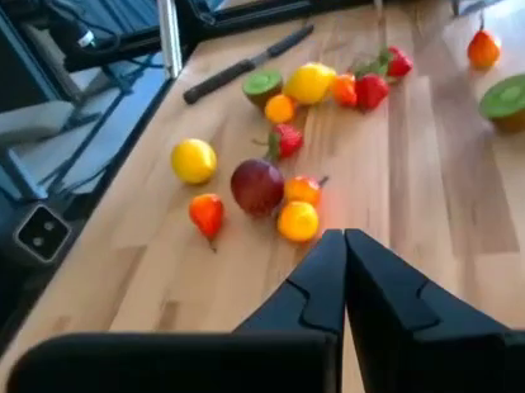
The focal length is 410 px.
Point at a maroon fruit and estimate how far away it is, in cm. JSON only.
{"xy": [258, 183], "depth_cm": 33.9}
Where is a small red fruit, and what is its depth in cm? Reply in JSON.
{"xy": [207, 204], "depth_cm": 35.3}
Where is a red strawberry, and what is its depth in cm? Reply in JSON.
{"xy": [370, 85], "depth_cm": 41.5}
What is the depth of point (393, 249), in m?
0.297
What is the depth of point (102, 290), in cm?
34.8
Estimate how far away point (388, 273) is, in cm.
7.7
